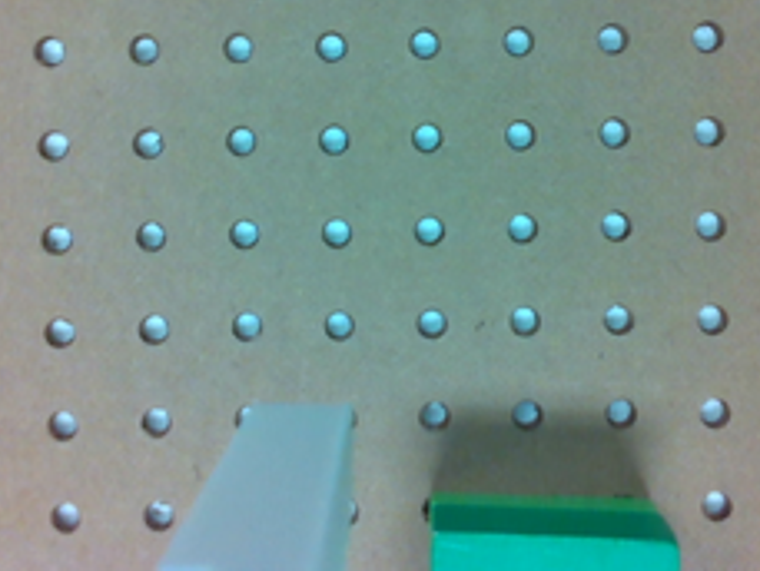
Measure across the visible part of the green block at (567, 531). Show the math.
Real size ≈ 5.9 cm
Edges: (433, 531), (672, 531)
Size in pixels = 672 − 433 = 239 px
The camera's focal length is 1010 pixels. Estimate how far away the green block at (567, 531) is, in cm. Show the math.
Depth = focal length × real size / size in pixels = 1010 × 5.9 / 239 = 24.9 cm
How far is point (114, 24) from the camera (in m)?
0.27
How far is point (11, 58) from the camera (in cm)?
27.5
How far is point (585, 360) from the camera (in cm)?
27.5
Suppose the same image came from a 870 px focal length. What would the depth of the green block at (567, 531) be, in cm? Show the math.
Depth = focal length × real size / size in pixels = 870 × 5.9 / 239 = 21.5 cm
